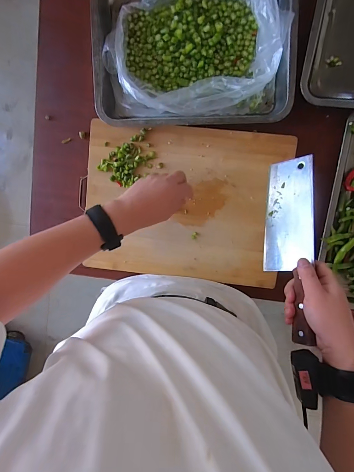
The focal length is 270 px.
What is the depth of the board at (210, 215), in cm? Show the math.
Endpoints: (89, 138), (293, 157)
True span ≈ 40.5 cm
Span in pixels = sqrt((293 - 89)^2 + (157 - 138)^2) = 205 px
Depth = focal length * true span / span in pixels = 270 * 40.5 / 205 = 53.3 cm
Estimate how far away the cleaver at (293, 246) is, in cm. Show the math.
Endpoints: (291, 159), (294, 343)
True span ≈ 30.1 cm
Span in pixels = sqrt((294 - 291)^2 + (343 - 159)^2) = 184 px
Depth = focal length * true span / span in pixels = 270 * 30.1 / 184 = 44.2 cm
